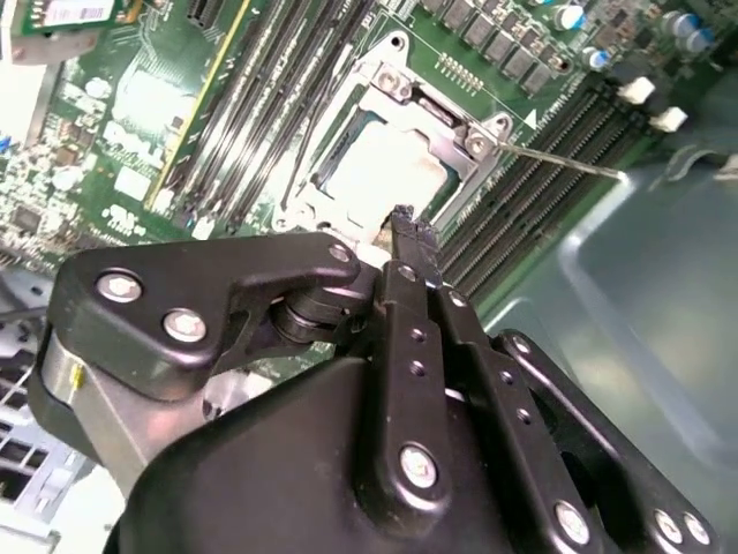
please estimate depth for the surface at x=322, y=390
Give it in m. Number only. 0.077
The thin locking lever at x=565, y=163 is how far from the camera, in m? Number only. 0.203
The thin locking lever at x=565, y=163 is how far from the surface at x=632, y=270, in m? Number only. 0.055
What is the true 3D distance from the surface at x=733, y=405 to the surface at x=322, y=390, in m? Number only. 0.125
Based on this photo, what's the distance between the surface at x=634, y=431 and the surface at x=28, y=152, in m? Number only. 0.266
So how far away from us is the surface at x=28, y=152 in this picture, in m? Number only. 0.201
